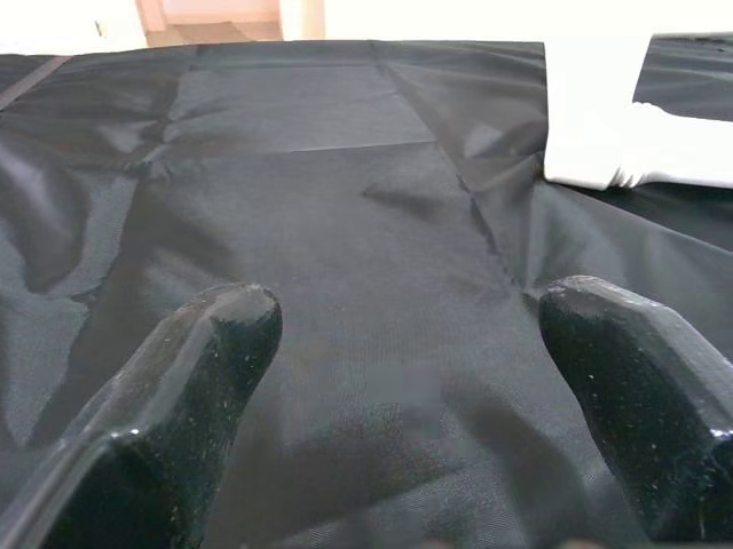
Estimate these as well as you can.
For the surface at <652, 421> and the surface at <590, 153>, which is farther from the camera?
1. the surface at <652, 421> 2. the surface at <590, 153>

2. the surface at <590, 153>

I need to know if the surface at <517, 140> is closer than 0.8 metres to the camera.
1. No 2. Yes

2. Yes

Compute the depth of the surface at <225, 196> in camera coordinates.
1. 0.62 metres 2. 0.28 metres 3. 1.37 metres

2. 0.28 metres

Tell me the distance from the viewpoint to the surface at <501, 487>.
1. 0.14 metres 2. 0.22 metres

1. 0.14 metres

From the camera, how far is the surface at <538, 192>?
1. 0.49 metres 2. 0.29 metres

2. 0.29 metres

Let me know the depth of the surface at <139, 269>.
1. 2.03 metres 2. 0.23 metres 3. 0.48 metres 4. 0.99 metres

2. 0.23 metres

